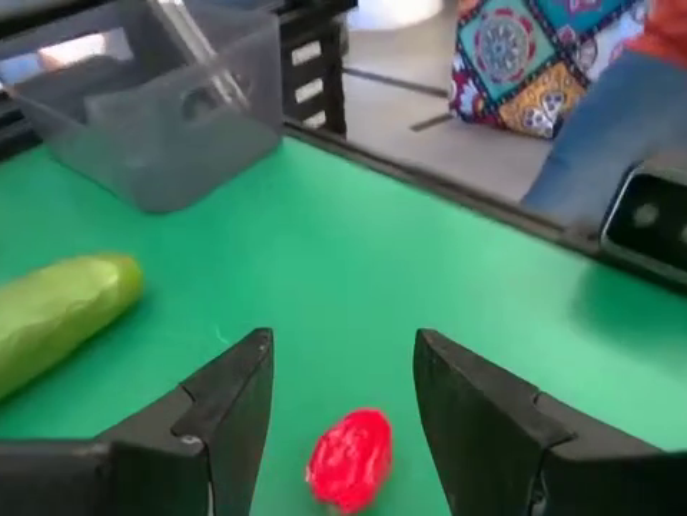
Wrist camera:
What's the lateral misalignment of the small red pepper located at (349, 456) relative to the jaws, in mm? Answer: right 4 mm
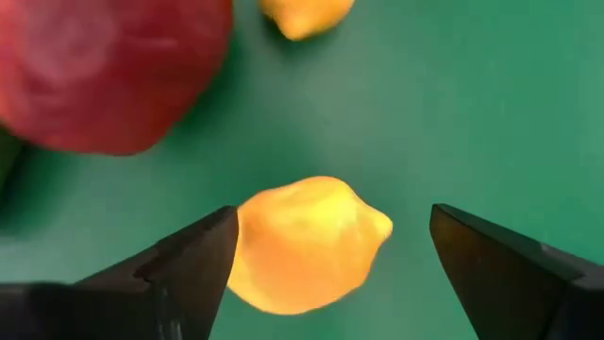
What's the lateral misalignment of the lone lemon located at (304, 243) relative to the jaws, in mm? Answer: left 9 mm
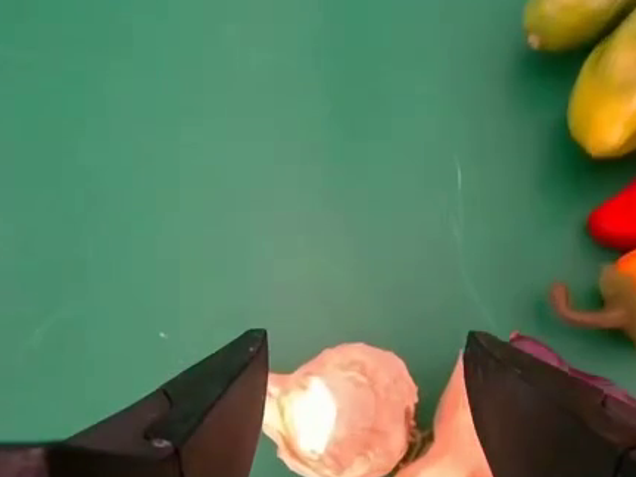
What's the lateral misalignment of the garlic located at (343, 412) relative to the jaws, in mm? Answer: left 5 mm
